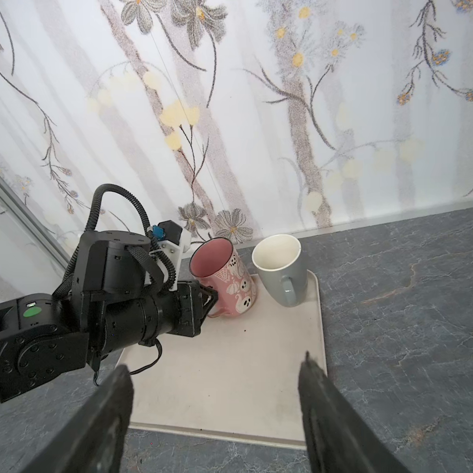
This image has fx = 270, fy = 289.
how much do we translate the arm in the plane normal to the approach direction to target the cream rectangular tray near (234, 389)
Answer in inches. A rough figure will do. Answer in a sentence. To center the cream rectangular tray near (234, 389) on the tool axis, the gripper moves 1 inch to the right and 12 inches down.
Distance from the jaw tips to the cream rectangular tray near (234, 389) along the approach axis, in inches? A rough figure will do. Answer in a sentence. In the pointing direction, the distance still to close between the jaws and the cream rectangular tray near (234, 389) is 8 inches.
